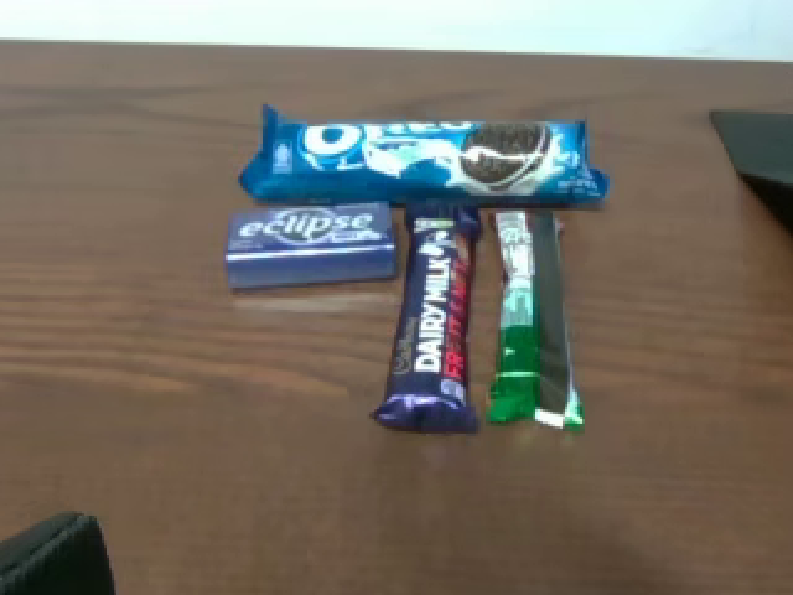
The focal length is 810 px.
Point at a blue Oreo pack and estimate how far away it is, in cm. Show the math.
Position in the image: (474, 162)
Edges: (257, 154), (596, 170)
Size in pixels = √((596 − 257)² + (170 − 154)²) = 339 px
Physical size ≈ 17.6 cm
Depth = focal length × physical size ÷ size in pixels = 810 × 17.6 ÷ 339 = 42.1 cm
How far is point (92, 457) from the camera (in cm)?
30.4
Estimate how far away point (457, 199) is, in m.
0.41
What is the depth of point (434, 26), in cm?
62.7
